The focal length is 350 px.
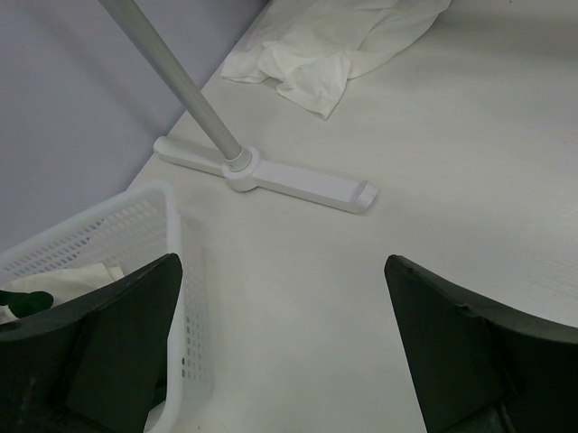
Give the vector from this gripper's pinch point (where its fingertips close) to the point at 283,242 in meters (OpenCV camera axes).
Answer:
(-0.007, 0.007, 0.262)

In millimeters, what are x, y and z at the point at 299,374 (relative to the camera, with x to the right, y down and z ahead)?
(9, 150, 338)

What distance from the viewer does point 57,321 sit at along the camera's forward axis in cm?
7.7

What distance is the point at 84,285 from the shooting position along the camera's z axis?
0.45m

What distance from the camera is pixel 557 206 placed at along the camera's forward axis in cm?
30.9

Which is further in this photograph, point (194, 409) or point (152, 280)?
point (194, 409)

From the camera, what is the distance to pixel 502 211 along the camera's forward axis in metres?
0.33

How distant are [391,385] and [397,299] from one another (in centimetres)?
20.6

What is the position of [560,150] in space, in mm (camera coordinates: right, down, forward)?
(255, -66, 329)

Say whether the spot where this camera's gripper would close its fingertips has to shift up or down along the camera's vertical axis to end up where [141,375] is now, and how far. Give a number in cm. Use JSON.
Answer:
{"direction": "down", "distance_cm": 2.9}

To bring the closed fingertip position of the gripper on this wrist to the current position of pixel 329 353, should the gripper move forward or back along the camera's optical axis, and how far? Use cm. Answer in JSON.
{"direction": "forward", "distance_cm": 18.6}

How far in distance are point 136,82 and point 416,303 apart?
1.830 feet

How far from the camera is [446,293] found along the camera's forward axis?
100 millimetres

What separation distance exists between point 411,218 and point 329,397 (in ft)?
0.62

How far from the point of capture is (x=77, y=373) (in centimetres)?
7.5

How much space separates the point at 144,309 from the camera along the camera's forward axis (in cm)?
11.0

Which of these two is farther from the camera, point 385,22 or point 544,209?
point 385,22

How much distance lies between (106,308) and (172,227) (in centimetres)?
27.4

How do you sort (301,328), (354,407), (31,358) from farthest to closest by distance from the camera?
(301,328) → (354,407) → (31,358)

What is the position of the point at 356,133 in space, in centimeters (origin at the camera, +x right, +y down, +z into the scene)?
(8.2, -10.8, 43.7)

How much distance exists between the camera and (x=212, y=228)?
466 mm

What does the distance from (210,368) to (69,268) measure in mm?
254

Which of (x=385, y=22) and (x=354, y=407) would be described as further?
(x=385, y=22)

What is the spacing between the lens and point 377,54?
470 millimetres

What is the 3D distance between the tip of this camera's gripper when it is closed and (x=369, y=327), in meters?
0.21

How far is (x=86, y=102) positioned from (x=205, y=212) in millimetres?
234

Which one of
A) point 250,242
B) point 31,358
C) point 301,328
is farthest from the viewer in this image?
point 250,242
